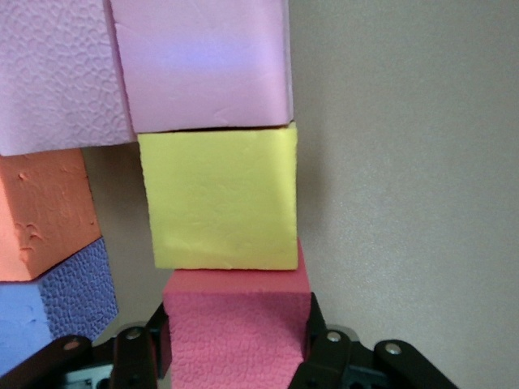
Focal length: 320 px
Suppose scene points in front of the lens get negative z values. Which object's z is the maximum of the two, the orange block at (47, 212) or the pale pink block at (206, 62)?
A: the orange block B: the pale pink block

B

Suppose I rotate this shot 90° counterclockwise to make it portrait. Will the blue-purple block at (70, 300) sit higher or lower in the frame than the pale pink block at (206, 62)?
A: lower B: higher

A

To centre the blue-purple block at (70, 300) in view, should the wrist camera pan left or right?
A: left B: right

A

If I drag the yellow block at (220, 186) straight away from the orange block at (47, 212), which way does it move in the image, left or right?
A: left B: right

B

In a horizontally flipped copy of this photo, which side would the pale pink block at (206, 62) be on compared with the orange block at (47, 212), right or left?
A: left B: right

A

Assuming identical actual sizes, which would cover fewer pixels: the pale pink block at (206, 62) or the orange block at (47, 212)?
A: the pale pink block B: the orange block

B

